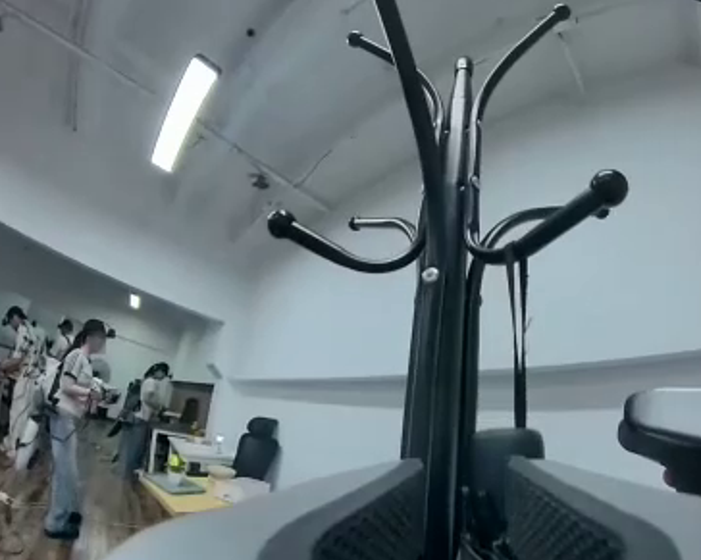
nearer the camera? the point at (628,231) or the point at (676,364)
the point at (676,364)
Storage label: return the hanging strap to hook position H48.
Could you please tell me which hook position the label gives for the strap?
Hook position H48.
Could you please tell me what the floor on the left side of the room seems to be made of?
The floor seems to be made of wood or a wood-look material.
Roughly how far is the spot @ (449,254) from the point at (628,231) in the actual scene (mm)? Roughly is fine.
roughly 1094 mm
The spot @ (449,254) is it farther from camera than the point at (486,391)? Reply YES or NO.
NO
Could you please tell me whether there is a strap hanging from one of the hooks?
Yes, a thin black strap is hanging from one of the hooks.
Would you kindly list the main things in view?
In view are a black coat stand, several people, a black office chair, tables with items on them, and lights.
